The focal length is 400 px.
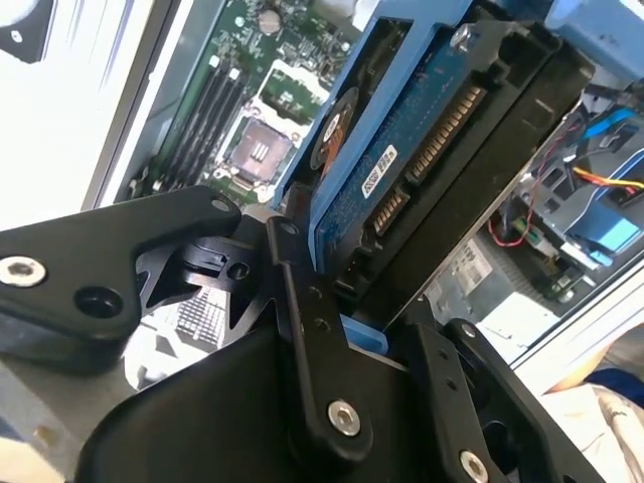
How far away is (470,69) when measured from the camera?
85 mm

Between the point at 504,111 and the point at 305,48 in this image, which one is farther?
the point at 305,48

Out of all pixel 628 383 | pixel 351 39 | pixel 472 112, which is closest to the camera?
pixel 472 112

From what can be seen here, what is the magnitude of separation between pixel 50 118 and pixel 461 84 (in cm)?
49.5

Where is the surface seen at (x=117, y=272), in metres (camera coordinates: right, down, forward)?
(-0.037, 0.006, 0.073)

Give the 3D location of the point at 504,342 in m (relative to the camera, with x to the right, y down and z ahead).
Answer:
(0.178, 0.100, 0.382)

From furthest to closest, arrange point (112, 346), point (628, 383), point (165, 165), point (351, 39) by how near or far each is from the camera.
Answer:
point (628, 383) > point (165, 165) > point (351, 39) > point (112, 346)

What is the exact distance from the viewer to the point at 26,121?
0.440 metres

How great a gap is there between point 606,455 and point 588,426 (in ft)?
0.186

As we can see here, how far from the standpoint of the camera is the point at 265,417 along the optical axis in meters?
0.068

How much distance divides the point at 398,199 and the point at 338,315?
0.104 feet

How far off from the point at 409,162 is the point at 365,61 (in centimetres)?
8.0

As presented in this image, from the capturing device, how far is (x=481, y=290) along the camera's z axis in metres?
0.391

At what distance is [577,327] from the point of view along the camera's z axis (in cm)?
37.1

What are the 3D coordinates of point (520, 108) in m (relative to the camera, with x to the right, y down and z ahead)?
(0.041, -0.027, 0.081)

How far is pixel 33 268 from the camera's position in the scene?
65mm

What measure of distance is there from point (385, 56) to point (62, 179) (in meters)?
0.469

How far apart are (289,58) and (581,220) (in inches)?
12.32

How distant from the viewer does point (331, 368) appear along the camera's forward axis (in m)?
0.074

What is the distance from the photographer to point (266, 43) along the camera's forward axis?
1.262ft

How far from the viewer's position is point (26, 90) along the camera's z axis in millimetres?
425

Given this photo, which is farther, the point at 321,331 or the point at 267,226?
the point at 267,226
